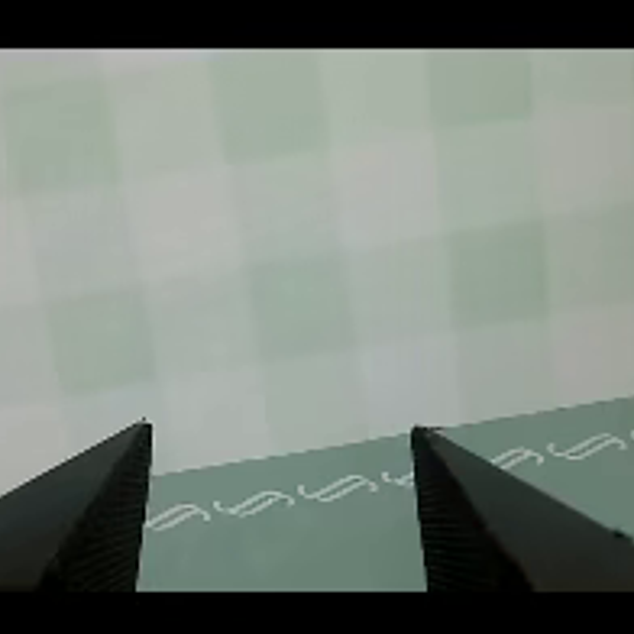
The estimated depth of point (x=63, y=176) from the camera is 28.5 cm.
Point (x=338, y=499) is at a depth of 31.5 cm.
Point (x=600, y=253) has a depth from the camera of 30.4 cm.
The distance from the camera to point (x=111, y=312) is 29.5 cm.
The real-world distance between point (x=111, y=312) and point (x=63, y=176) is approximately 5.3 cm.
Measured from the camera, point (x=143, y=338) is 29.7 cm away.
